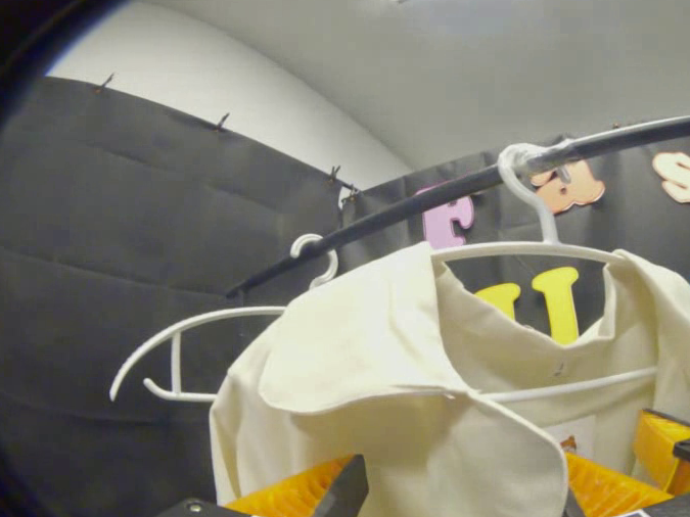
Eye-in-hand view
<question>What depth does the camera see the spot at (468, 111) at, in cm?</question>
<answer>190.4</answer>
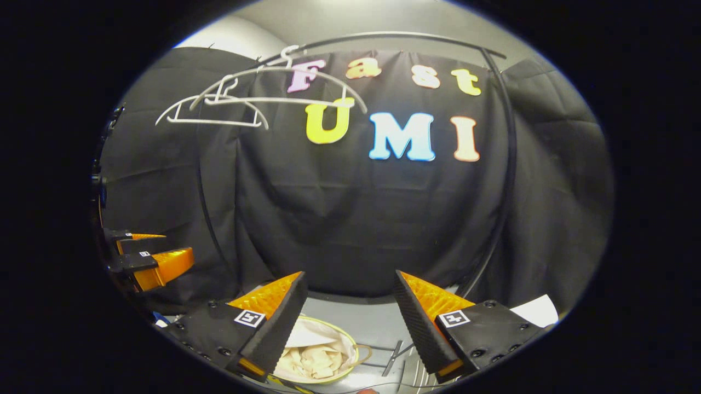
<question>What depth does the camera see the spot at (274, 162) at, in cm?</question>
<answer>94.1</answer>
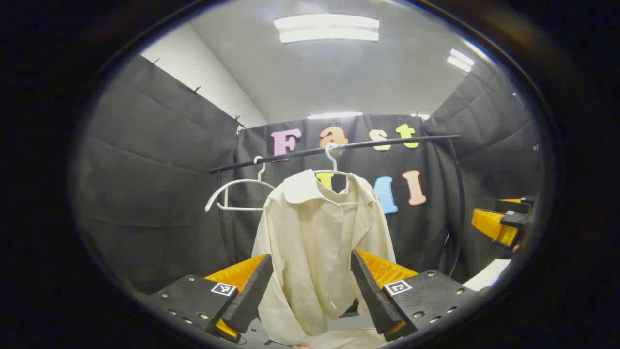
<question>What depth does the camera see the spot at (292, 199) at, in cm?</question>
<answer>32.1</answer>
